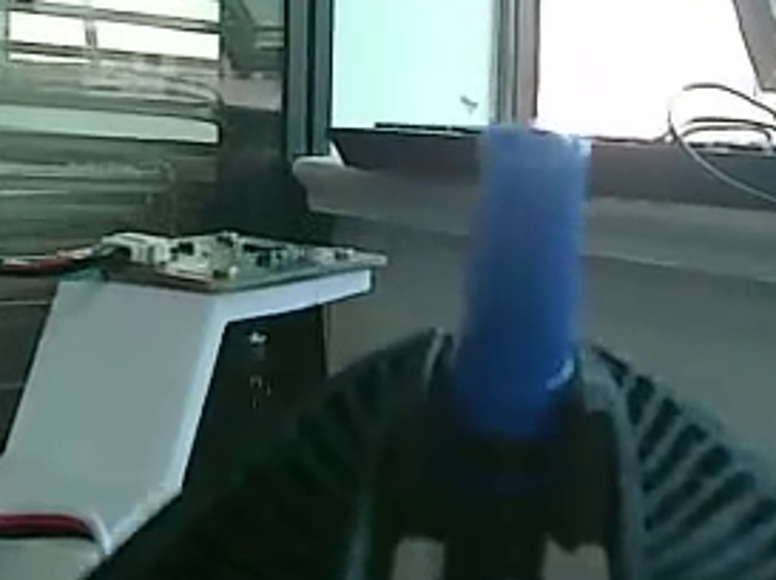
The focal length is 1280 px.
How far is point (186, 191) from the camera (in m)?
0.727
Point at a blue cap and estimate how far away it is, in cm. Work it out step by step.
Pixel: (518, 348)
Edges: (504, 436), (543, 131)
Size in the image = √((543 - 504)² + (436 - 131)²) = 307 px
Physical size ≈ 2.9 cm
Depth = focal length × physical size / size in the image = 1280 × 2.9 / 307 = 12.1 cm
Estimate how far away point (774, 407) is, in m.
0.531
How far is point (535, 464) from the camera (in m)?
0.121
